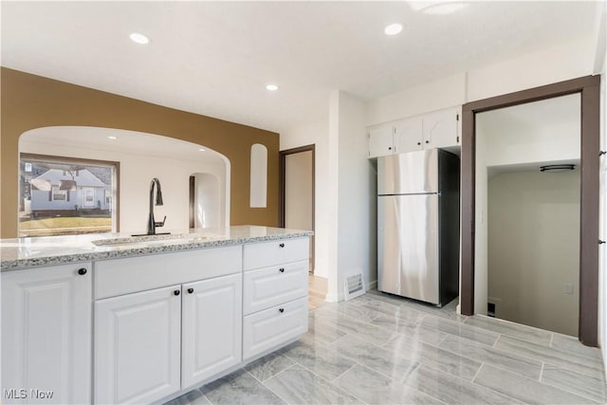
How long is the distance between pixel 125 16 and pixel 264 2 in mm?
1029

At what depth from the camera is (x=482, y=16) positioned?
2006 millimetres

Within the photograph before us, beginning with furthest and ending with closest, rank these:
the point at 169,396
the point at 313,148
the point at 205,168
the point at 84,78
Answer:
1. the point at 205,168
2. the point at 313,148
3. the point at 84,78
4. the point at 169,396

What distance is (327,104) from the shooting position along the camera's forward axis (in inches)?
150

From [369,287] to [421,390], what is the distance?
2028mm

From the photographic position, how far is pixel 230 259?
5.87 ft

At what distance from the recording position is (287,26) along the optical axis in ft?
6.97

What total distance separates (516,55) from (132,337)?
362 cm

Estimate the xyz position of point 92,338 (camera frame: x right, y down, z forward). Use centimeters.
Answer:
(-97, 62, 128)

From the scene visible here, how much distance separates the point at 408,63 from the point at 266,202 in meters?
3.12

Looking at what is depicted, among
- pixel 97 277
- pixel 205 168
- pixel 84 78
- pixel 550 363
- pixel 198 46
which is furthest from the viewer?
pixel 205 168

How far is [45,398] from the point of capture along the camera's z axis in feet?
3.81

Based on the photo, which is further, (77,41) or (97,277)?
(77,41)

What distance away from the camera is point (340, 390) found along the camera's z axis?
66.9 inches

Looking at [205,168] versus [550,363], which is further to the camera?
[205,168]

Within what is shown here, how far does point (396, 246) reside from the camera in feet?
11.1

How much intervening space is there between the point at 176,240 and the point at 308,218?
3601 millimetres

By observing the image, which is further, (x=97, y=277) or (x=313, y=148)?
(x=313, y=148)

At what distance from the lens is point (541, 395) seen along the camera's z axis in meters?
1.65

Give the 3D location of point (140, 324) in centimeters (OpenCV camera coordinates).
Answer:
(-83, 63, 143)

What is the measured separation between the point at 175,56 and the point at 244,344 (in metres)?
2.52

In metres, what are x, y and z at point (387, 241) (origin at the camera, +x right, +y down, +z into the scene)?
(1.04, 0.48, 3.47)

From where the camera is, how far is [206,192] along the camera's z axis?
770 centimetres
